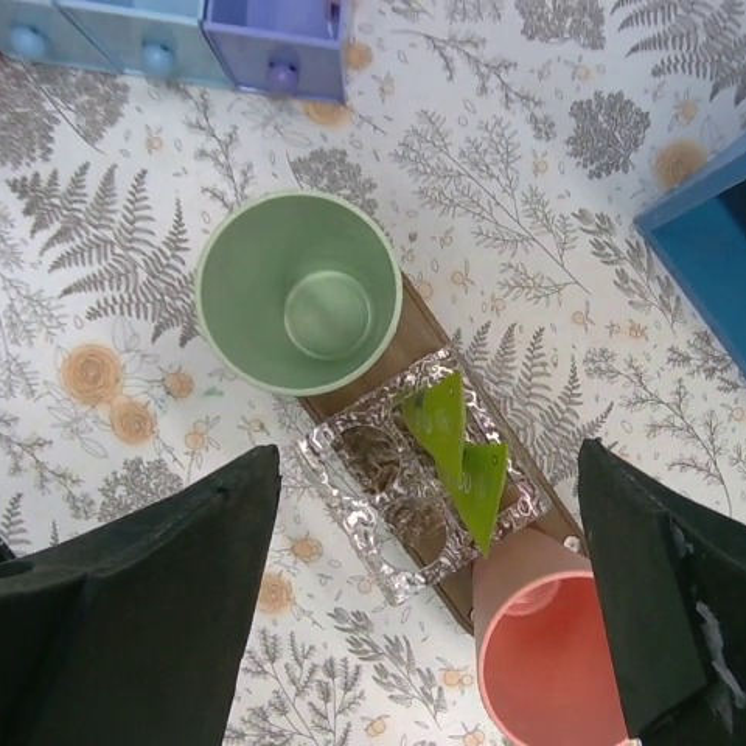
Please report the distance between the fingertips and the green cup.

around 10.0 inches

